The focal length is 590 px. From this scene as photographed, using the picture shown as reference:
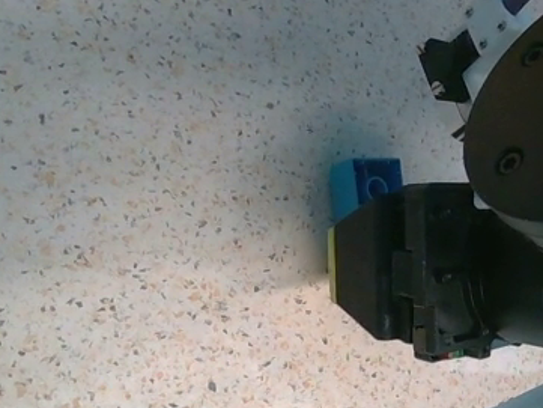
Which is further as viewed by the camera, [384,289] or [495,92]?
[384,289]

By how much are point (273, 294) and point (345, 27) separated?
6.02 inches

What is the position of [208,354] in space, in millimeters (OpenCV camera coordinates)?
(-28, 67, 262)

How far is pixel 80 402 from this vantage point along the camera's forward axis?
0.24 m

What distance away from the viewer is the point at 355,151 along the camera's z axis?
12.50 inches

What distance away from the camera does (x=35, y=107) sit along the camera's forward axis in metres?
0.25

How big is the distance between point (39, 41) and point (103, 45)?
0.03m

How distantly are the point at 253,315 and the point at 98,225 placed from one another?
0.08 m

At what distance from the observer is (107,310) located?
0.25m

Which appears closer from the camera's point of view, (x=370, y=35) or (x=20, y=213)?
(x=20, y=213)

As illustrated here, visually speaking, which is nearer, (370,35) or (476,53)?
(476,53)

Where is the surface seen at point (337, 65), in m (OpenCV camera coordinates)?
(0.037, -0.074, 0.321)

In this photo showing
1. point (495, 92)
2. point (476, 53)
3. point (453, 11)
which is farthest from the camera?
point (453, 11)

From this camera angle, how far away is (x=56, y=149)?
9.84 inches

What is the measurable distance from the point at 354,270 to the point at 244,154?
84mm

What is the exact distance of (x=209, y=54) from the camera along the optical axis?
28.8 cm

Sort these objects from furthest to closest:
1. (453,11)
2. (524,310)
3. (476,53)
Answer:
1. (453,11)
2. (476,53)
3. (524,310)

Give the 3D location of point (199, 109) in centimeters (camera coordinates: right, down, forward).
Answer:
(-3.2, -4.3, 28.1)

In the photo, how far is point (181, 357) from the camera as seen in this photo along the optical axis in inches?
10.11

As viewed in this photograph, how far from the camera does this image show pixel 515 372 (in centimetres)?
34.6

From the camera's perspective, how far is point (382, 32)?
1.115 ft

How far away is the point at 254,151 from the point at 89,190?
7.9 centimetres

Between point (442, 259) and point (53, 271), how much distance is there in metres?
0.15
